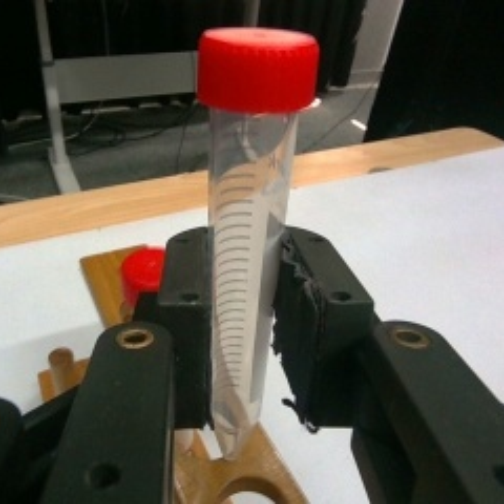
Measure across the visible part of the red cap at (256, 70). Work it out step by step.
Actual size ≈ 1.8 cm
Edges: (198, 70), (316, 70)
Size in pixels = 316 − 198 = 118 px
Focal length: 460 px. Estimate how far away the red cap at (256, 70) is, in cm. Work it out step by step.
Distance = focal length × actual size / size in pixels = 460 × 1.8 / 118 = 7.0 cm
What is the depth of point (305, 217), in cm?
41.8
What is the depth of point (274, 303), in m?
0.096
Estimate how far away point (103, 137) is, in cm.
197.7
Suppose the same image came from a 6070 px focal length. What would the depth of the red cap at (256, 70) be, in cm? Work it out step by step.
Distance = focal length × actual size / size in pixels = 6070 × 1.8 / 118 = 92.6 cm
